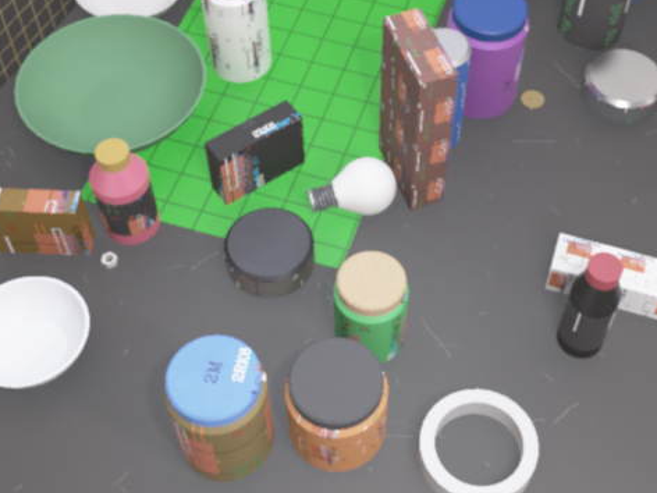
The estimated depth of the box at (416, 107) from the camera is 921 mm.
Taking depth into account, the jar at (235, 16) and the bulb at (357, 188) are 221 mm apart.
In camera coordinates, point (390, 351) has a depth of 937 mm.
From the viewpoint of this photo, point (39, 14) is 1475 mm away.
